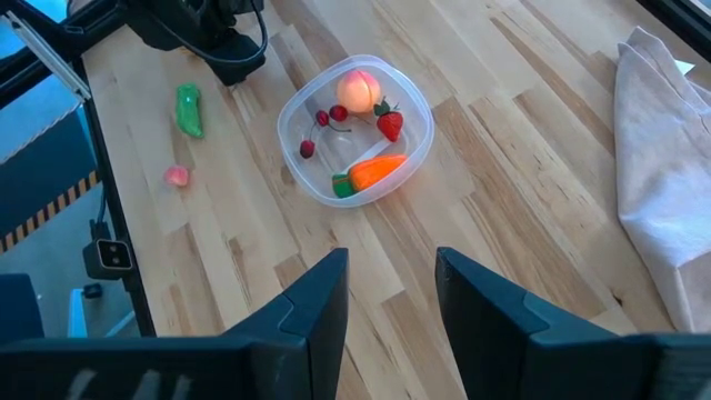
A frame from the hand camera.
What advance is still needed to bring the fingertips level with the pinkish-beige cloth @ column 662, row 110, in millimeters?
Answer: Only counting the approach direction, the pinkish-beige cloth @ column 662, row 110 is forward of the fingertip plane by 292mm.
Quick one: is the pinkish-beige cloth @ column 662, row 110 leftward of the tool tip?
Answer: No
